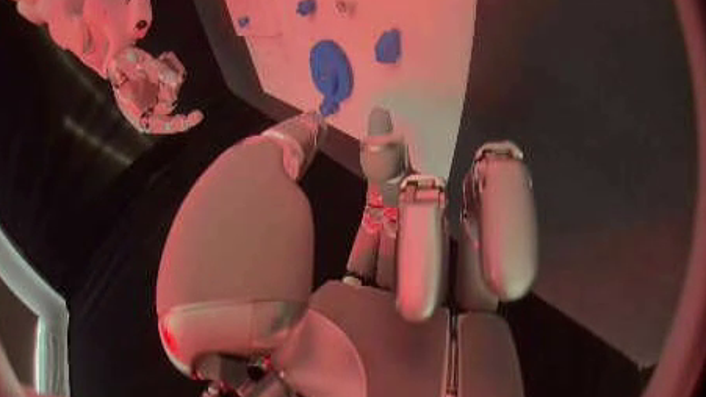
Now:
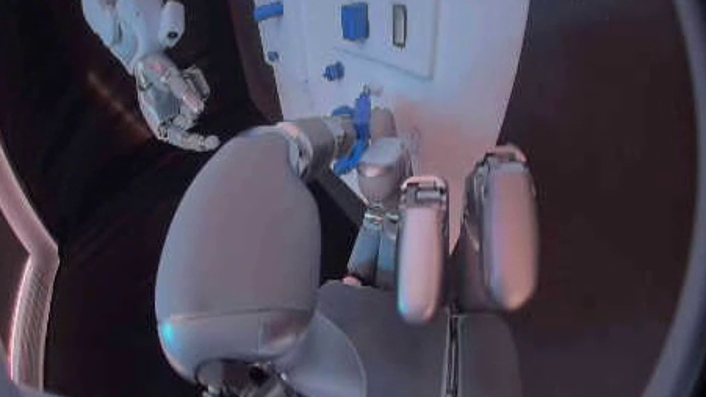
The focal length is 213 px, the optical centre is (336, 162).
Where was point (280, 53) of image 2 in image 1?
[250, 16]
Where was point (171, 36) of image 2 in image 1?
[140, 26]
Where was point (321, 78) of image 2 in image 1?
[295, 18]
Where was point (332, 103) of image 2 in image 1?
[309, 40]
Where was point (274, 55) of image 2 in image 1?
[244, 20]
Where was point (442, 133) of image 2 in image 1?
[421, 20]
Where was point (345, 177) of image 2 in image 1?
[333, 118]
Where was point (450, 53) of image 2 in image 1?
out of view
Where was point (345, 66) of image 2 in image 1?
out of view
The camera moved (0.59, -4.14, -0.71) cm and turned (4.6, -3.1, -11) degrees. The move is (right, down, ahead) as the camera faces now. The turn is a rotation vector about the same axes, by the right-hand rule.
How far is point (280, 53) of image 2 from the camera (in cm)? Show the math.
In image 1: (250, 16)
Lens distortion: too large to triangulate
Depth ≈ 30.9 cm
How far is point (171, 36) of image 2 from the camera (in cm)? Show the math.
In image 1: (140, 26)
Lens distortion: too large to triangulate
Depth ≈ 24.4 cm
